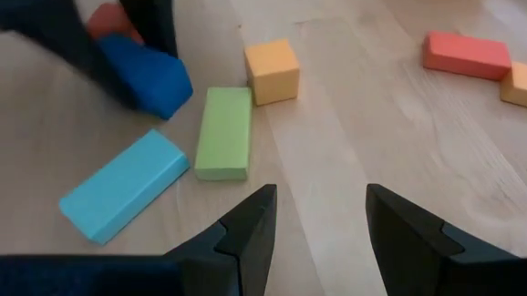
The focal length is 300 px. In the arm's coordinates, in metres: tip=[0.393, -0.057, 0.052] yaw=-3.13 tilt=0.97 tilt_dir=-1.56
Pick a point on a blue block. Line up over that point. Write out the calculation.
Blue block: pixel (108, 200)
Going straight down, the gripper lands at: (313, 243)
Gap right in the picture: about -0.105 m
Gap up in the picture: about 0.015 m
Picture right, in the arm's axes = (cos(yaw), sin(yaw)) = (cos(-3.13), sin(-3.13)) = (-1.000, -0.012)
Picture up, in the arm's axes = (-sin(yaw), cos(yaw)) = (0.012, -1.000)
Move = gap right * picture right + gap up * picture up = -0.105 * (-1.000, -0.012) + 0.015 * (0.012, -1.000) = (0.105, -0.014) m
Target = tip + move = (0.393, -0.057) + (0.105, -0.014) = (0.498, -0.071) m
Length of the move = sqrt(0.105^2 + (-0.014)^2) = 0.106 m
Lined up already (within 0.02 m)? 0.106 >= 0.02, so no
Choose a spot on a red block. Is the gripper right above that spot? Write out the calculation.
Red block: pixel (459, 55)
Going straight down, the gripper lands at: (313, 243)
Gap right in the picture: about 0.114 m
Gap up in the picture: about 0.135 m
Picture right, in the arm's axes = (cos(yaw), sin(yaw)) = (cos(-3.13), sin(-3.13)) = (-1.000, -0.012)
Picture up, in the arm's axes = (-sin(yaw), cos(yaw)) = (0.012, -1.000)
Move = gap right * picture right + gap up * picture up = 0.114 * (-1.000, -0.012) + 0.135 * (0.012, -1.000) = (-0.112, -0.136) m
Target = tip + move = (0.393, -0.057) + (-0.112, -0.136) = (0.281, -0.193) m
Length of the move = sqrt((-0.112)^2 + (-0.136)^2) = 0.176 m
Lined up (within 0.02 m)? 0.176 >= 0.02, so no
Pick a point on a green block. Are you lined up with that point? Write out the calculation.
Green block: pixel (222, 164)
Going straight down, the gripper lands at: (313, 243)
Gap right in the picture: about -0.051 m
Gap up in the picture: about 0.039 m
Picture right, in the arm's axes = (cos(yaw), sin(yaw)) = (cos(-3.13), sin(-3.13)) = (-1.000, -0.012)
Picture up, in the arm's axes = (-sin(yaw), cos(yaw)) = (0.012, -1.000)
Move = gap right * picture right + gap up * picture up = -0.051 * (-1.000, -0.012) + 0.039 * (0.012, -1.000) = (0.051, -0.038) m
Target = tip + move = (0.393, -0.057) + (0.051, -0.038) = (0.444, -0.095) m
Length of the move = sqrt(0.051^2 + (-0.038)^2) = 0.064 m
Lined up (within 0.02 m)? 0.064 >= 0.02, so no
